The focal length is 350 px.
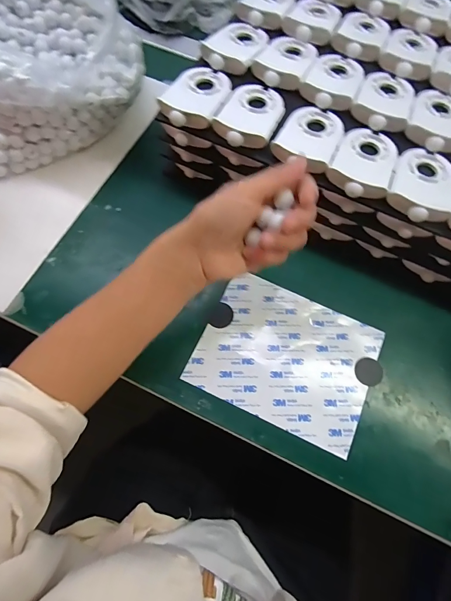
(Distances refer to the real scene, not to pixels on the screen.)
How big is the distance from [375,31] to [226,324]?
1.317ft

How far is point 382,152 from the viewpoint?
0.35m

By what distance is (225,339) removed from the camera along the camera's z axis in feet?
1.20

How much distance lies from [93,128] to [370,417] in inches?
17.45

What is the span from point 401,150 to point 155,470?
0.47 m

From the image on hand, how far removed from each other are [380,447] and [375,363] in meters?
0.08

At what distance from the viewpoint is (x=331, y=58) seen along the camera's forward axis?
40.0cm

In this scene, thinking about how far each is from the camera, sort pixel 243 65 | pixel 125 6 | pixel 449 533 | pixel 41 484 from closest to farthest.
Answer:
pixel 41 484, pixel 449 533, pixel 243 65, pixel 125 6

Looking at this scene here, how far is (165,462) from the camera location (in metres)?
0.46

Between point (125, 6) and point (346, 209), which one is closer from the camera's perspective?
point (346, 209)

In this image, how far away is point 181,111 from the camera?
0.35m

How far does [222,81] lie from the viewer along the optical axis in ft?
1.25

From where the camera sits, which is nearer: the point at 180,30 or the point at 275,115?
the point at 275,115

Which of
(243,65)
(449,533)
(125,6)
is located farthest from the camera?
(125,6)

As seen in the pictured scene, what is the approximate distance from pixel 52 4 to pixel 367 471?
2.082 feet

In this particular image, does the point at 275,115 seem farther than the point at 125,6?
No

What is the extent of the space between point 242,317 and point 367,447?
0.17m

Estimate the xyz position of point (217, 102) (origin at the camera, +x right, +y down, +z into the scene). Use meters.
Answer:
(-0.009, -0.205, 0.361)

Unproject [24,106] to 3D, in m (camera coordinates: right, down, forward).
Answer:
(-0.220, -0.212, 0.380)

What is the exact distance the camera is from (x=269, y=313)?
378 millimetres

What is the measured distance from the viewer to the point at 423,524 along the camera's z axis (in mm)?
308

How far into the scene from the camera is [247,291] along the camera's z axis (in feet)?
1.27

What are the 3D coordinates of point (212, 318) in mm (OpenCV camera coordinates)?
(-14, 20, 372)
